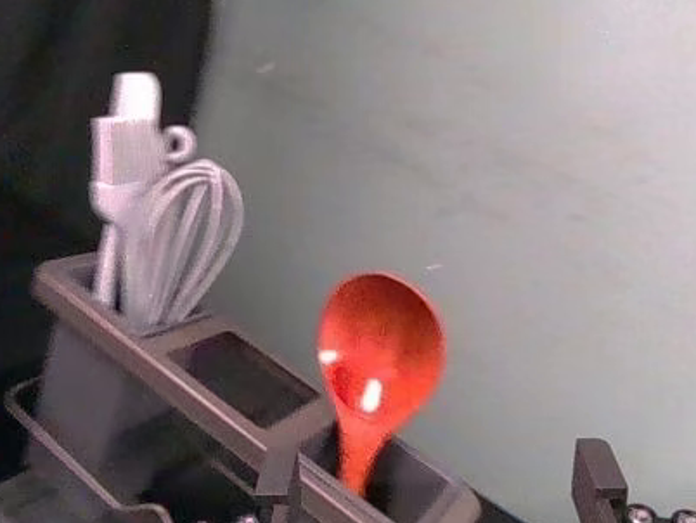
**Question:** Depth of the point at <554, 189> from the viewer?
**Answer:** The camera is 78.0 centimetres from the point at <554, 189>.

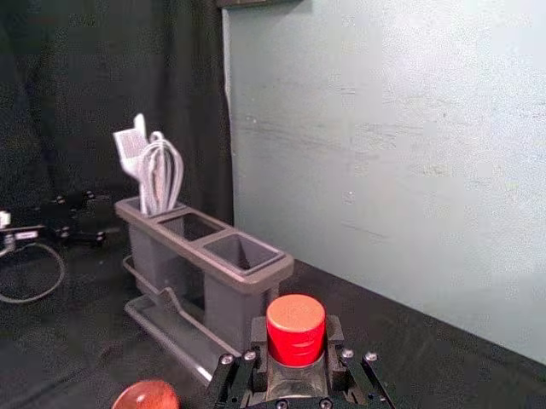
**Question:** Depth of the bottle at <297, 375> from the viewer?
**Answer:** The camera is 13.2 centimetres from the bottle at <297, 375>.

